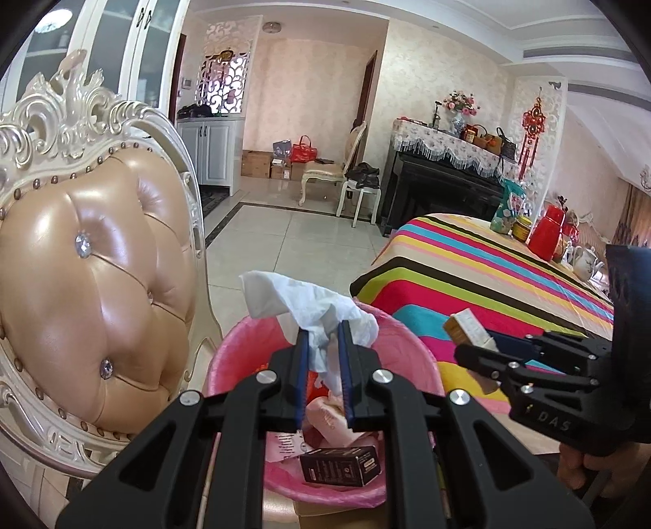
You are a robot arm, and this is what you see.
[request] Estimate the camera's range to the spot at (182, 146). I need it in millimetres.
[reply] ~392 millimetres
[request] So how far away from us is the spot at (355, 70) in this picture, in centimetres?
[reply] ~299.1 centimetres
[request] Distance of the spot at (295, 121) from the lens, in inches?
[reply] ~138.7 inches
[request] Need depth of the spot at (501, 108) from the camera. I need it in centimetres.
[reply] ~207.7 centimetres
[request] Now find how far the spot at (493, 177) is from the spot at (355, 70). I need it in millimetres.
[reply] ~2598 millimetres
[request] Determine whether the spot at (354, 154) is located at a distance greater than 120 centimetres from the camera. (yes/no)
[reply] yes
